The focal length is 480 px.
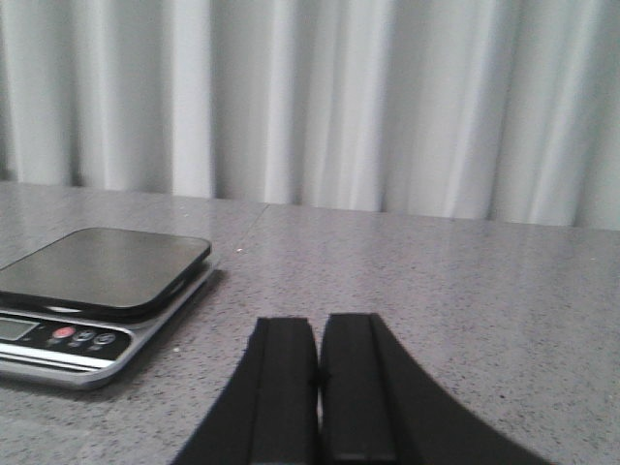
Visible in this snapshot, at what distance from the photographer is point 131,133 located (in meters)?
0.744

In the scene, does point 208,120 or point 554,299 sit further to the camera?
point 208,120

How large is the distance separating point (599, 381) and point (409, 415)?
33.5cm

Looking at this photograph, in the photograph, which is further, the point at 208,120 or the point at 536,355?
the point at 208,120

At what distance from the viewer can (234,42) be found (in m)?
0.697

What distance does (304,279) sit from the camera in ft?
1.550

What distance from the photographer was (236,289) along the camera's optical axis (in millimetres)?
442

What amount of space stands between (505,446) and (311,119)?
681 mm

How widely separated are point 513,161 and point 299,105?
32.3 cm

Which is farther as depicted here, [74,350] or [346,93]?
[346,93]

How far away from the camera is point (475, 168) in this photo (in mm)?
694

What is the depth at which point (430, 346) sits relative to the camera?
0.367m

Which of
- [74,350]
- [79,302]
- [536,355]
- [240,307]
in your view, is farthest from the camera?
[240,307]

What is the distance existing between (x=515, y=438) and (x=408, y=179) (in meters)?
0.491

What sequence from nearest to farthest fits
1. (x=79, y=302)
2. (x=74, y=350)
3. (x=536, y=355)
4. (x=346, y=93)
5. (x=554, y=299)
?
(x=74, y=350) < (x=79, y=302) < (x=536, y=355) < (x=554, y=299) < (x=346, y=93)

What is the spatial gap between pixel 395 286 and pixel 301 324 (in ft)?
1.239

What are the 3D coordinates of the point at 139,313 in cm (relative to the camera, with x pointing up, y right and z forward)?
(-6.4, -11.6, 33.1)

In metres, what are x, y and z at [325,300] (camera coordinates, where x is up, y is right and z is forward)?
(-0.072, 0.017, 0.431)

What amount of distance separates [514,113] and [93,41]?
0.618 m

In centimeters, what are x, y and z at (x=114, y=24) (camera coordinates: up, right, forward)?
(27.9, -27.3, 68.4)

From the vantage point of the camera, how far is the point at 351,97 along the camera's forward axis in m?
0.698

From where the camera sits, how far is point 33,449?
0.823 ft

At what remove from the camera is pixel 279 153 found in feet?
2.358
